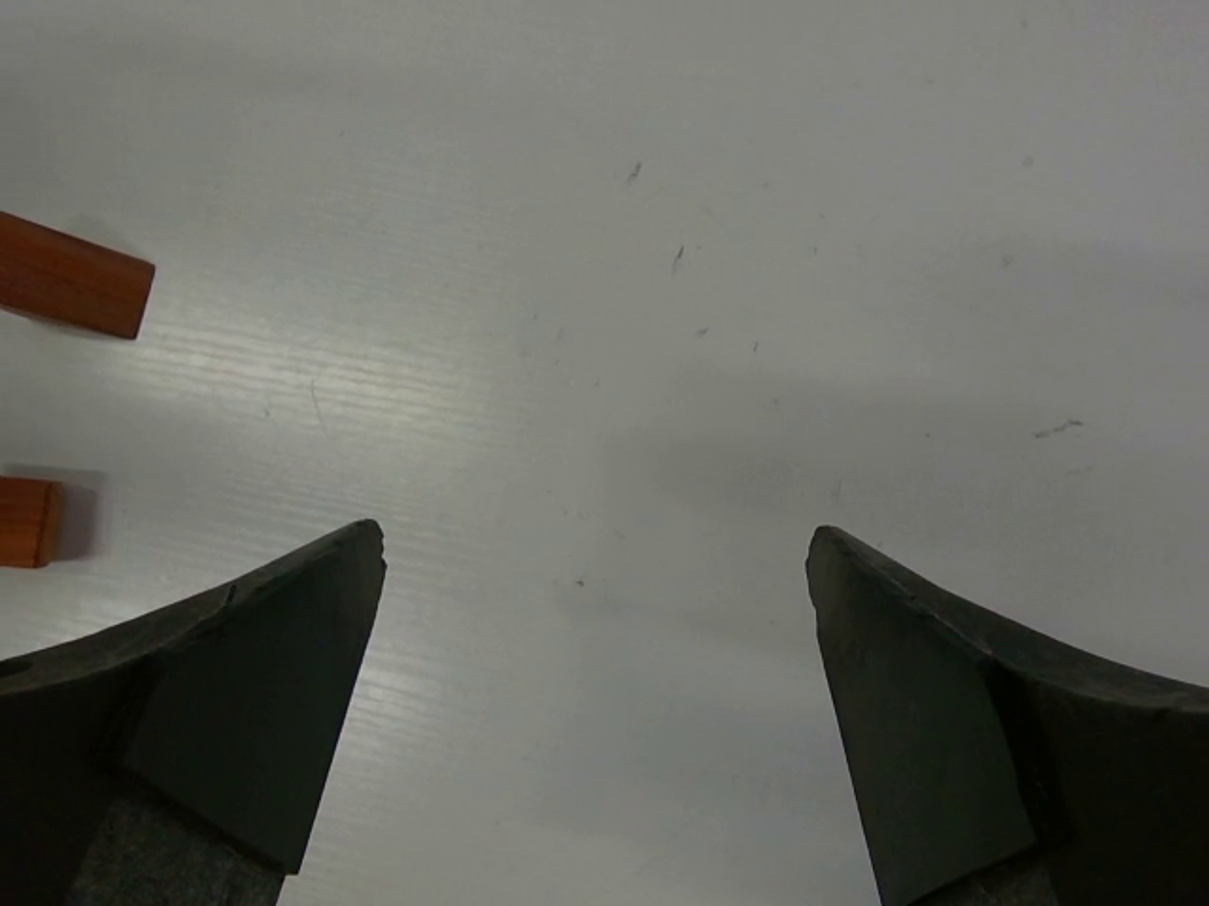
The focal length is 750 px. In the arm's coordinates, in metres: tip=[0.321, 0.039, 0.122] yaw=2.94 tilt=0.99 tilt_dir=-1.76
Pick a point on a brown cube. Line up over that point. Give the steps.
Brown cube: pixel (31, 504)
Going straight down, the gripper lands at: (612, 538)
Error right in the image ≈ -0.195 m
Error up in the image ≈ 0.010 m
Image right, in the arm's axes = (cos(yaw), sin(yaw)) = (cos(2.94), sin(2.94)) = (-0.980, 0.200)
Image up, in the arm's axes = (-sin(yaw), cos(yaw)) = (-0.200, -0.980)
Move = error right × image right + error up × image up = -0.195 × (-0.980, 0.200) + 0.010 × (-0.200, -0.980) = (0.189, -0.049) m
Goal = tip + move = (0.321, 0.039) + (0.189, -0.049) = (0.510, -0.010) m
Length of the move = √(0.189² + (-0.049)²) = 0.195 m
Lined up already (within 0.02 m)? 0.195 ≥ 0.02, so no
